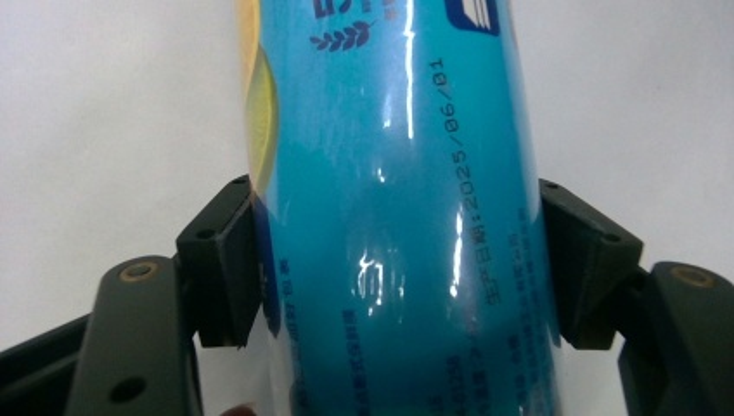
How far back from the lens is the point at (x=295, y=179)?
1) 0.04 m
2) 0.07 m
2
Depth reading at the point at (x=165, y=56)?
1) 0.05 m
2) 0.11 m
2
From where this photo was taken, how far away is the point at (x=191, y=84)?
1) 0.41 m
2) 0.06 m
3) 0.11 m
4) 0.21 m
3
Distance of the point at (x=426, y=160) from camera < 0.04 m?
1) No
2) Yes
1
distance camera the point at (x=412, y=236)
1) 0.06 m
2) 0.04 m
1
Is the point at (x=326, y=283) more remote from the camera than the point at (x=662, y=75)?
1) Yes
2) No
2
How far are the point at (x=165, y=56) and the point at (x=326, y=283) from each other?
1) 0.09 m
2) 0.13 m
1
